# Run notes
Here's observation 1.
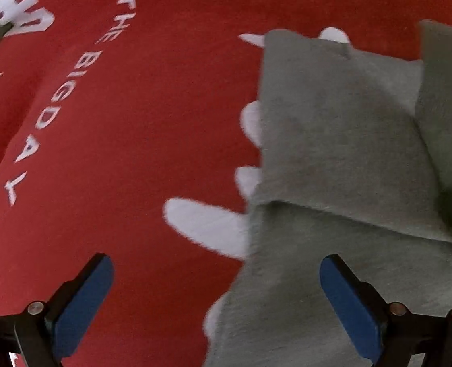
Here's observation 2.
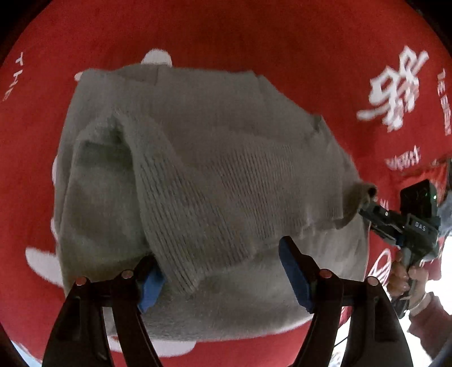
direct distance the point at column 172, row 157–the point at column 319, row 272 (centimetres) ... 10
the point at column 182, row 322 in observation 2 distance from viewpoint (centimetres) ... 11
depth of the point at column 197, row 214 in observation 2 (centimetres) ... 9
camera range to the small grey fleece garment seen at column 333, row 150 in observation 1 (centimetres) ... 15
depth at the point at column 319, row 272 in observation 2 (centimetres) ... 7
